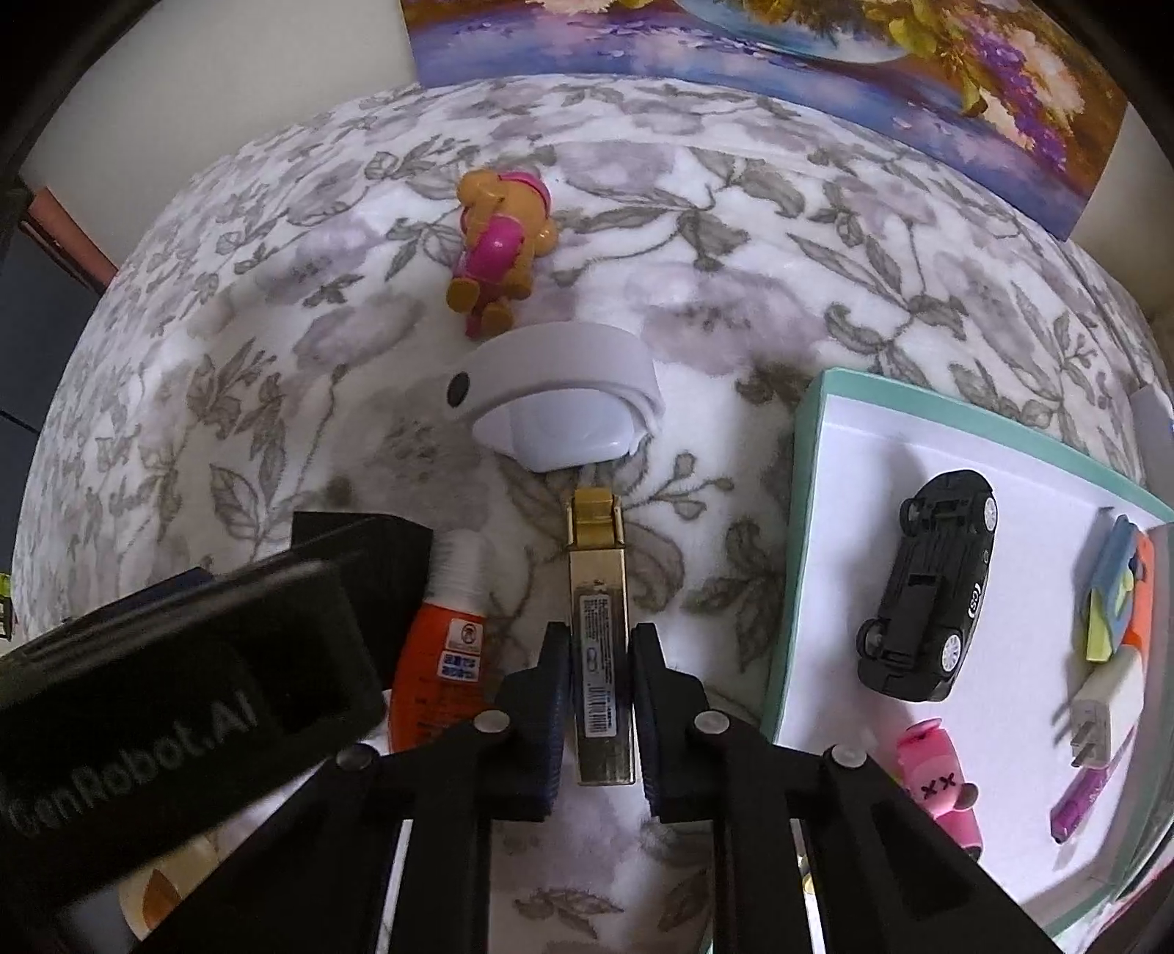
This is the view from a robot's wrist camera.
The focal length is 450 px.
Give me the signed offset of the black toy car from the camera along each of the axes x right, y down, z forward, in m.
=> (0.089, 0.035, 0.098)
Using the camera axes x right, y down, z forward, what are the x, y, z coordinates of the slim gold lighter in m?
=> (0.002, 0.043, 0.109)
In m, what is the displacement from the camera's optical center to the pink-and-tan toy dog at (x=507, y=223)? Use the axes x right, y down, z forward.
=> (-0.032, -0.107, 0.137)
